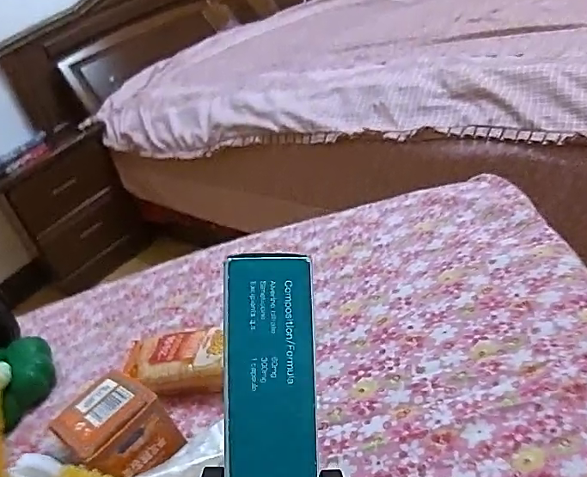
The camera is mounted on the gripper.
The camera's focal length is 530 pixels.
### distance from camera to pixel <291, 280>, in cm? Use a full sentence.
The distance between the lens and pixel <291, 280> is 11.2 centimetres.

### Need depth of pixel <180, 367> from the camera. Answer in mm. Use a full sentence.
From the lens, pixel <180, 367> is about 281 millimetres away.

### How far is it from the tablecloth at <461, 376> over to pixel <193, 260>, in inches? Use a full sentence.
A straight line from the tablecloth at <461, 376> to pixel <193, 260> would be 10.2 inches long.

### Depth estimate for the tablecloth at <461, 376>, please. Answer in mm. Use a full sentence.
Along the camera's viewing axis, the tablecloth at <461, 376> is 232 millimetres out.

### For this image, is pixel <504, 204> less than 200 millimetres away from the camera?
no

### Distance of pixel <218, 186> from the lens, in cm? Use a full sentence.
In this image, the depth of pixel <218, 186> is roughly 139.9 centimetres.

